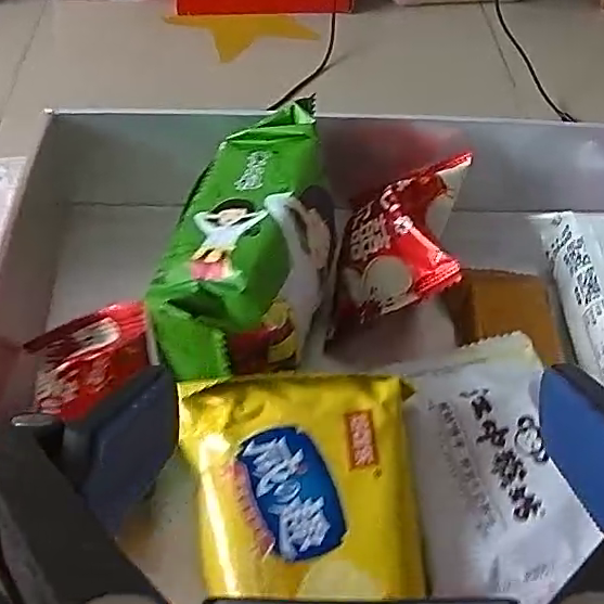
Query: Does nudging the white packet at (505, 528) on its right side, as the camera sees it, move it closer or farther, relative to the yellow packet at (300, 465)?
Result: Closer
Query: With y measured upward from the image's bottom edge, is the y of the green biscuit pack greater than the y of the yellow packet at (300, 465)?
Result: Yes
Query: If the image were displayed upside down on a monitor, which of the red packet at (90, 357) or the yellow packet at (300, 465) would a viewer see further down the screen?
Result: The red packet
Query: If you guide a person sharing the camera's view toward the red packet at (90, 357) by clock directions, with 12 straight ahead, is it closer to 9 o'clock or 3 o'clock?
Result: 9 o'clock
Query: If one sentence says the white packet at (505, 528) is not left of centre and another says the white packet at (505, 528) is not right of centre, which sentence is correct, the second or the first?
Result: The first
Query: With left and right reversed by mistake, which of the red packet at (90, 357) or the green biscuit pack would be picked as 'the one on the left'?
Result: The green biscuit pack
